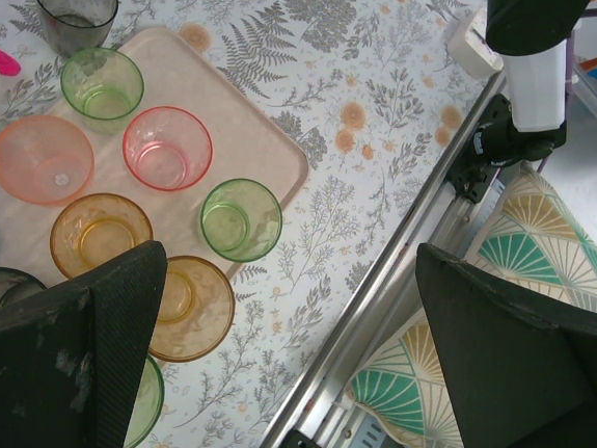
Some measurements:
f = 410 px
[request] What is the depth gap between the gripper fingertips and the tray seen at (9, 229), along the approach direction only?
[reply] 6 inches
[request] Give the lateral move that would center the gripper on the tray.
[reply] 11 inches to the left
